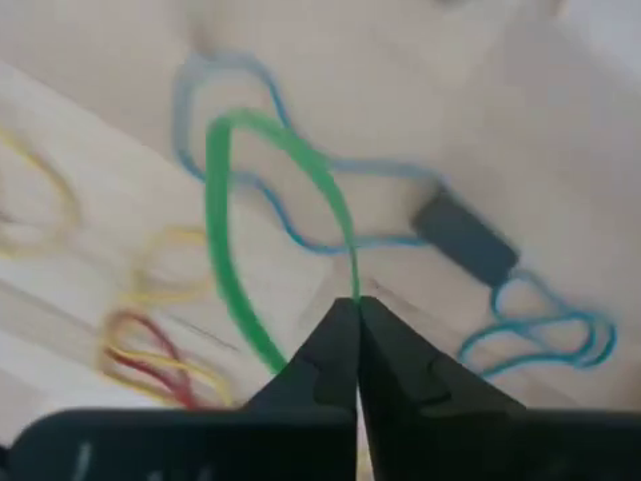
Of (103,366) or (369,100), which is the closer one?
(369,100)

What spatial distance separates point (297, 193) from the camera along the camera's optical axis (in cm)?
20.1

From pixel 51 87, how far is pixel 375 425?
18.9cm

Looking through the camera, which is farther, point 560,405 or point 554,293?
point 560,405

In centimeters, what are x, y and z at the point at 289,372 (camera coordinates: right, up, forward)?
(-0.5, -1.9, 6.4)

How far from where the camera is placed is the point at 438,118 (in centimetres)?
19.5

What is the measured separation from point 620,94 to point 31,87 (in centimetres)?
25.9

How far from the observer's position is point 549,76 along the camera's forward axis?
192 mm

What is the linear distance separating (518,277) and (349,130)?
115mm

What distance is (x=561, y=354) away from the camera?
0.237m

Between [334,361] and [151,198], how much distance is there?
15.8 centimetres

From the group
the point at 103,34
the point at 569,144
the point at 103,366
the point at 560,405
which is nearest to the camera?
the point at 103,34

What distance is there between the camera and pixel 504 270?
0.219 m

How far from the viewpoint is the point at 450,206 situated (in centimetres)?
20.7

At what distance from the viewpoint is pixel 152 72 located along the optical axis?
18.1 centimetres

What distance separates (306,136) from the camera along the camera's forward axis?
0.635 feet

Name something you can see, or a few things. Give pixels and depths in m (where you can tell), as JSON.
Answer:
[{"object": "green rubber band", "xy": [239, 227]}, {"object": "small black block", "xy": [466, 241], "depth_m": 0.213}]

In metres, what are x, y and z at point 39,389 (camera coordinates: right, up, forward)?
(-0.149, -0.079, 0.225)
